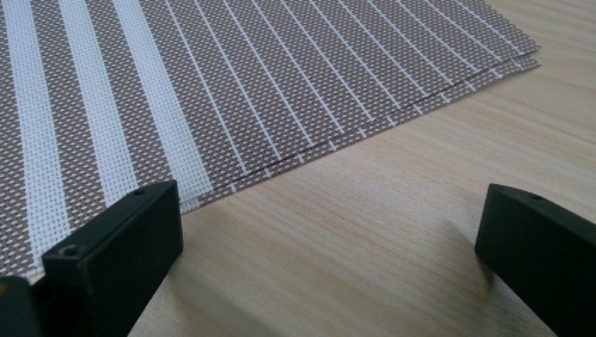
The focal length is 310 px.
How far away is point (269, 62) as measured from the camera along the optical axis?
13.2 centimetres

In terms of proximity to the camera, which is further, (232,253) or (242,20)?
(242,20)

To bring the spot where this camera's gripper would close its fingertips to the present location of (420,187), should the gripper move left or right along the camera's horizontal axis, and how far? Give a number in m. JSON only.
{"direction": "right", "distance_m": 0.034}

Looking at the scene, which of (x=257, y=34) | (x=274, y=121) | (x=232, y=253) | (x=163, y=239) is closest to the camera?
(x=163, y=239)

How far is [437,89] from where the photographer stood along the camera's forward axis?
0.408 ft

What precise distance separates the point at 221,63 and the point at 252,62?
0.043 feet

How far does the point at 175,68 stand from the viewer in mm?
130

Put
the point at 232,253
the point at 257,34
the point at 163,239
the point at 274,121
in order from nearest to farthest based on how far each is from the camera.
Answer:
1. the point at 163,239
2. the point at 232,253
3. the point at 274,121
4. the point at 257,34

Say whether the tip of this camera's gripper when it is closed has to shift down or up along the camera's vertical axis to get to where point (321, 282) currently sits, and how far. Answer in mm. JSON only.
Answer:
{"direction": "down", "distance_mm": 28}

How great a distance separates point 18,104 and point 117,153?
0.05 m

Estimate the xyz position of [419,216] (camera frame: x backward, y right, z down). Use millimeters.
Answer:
(-100, 40, 16)

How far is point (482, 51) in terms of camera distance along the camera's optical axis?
135mm

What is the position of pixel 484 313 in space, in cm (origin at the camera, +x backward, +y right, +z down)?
(-8.7, 5.4, 4.2)

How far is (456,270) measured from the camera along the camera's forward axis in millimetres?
93

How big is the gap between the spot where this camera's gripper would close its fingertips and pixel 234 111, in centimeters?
4.5

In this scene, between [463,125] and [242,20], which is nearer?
[463,125]

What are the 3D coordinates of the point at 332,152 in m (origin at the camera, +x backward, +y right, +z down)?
(-0.112, 0.013, -0.006)

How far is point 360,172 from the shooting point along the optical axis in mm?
108

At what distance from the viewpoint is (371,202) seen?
103mm

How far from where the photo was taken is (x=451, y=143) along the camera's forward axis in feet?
0.37

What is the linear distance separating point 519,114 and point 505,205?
0.07 m

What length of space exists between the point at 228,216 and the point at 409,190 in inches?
2.44

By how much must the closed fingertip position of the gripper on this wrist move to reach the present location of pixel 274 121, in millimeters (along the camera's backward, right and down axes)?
(-5, -18, -24)

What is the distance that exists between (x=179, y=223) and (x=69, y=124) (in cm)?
7.5

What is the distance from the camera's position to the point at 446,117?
0.12 m

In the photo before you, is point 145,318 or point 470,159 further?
point 470,159

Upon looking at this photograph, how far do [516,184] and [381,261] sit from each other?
5.7 centimetres
